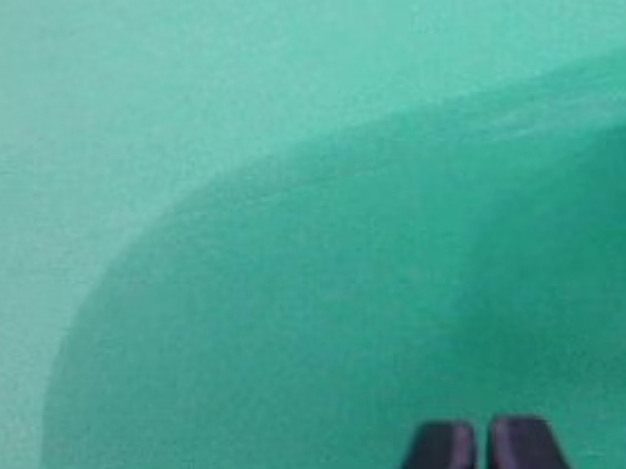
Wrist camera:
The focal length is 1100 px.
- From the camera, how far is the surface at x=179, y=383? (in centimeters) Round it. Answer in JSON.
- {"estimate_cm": 33}
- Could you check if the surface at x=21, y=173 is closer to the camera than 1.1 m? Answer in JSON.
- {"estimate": true}
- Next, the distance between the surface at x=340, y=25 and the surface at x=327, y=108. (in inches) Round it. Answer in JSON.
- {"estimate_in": 2}
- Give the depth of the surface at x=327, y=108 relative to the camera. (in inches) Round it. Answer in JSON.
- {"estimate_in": 16}
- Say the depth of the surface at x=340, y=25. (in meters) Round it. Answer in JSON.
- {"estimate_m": 0.46}
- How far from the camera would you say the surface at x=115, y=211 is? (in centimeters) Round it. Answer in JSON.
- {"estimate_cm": 41}
